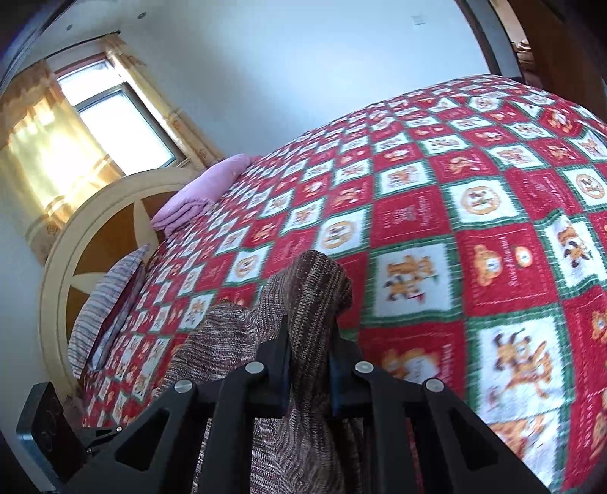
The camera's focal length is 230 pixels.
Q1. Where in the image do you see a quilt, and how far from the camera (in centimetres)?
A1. (474, 213), 19.8 cm

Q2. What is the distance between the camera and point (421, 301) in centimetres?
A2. 18.0 cm.

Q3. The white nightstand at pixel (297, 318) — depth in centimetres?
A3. I can't see the white nightstand here.

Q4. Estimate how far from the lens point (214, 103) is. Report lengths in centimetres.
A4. 157.6 cm.

